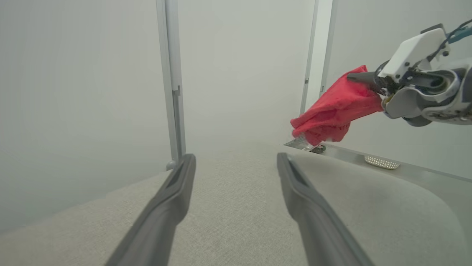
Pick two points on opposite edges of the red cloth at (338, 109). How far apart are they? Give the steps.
Real size ≈ 14.7 cm
Endpoints: (305, 134), (369, 88)
Size in the image = √((369 - 305)² + (134 - 88)²) = 79 px
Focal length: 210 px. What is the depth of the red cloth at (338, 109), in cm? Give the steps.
Depth = focal length · real size / size in the image = 210 · 14.7 / 79 = 39.1 cm
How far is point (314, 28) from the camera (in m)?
1.221
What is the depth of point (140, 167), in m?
0.654
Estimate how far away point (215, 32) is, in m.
0.737
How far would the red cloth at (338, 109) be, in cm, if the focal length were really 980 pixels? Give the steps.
Depth = focal length · real size / size in the image = 980 · 14.7 / 79 = 182.4 cm
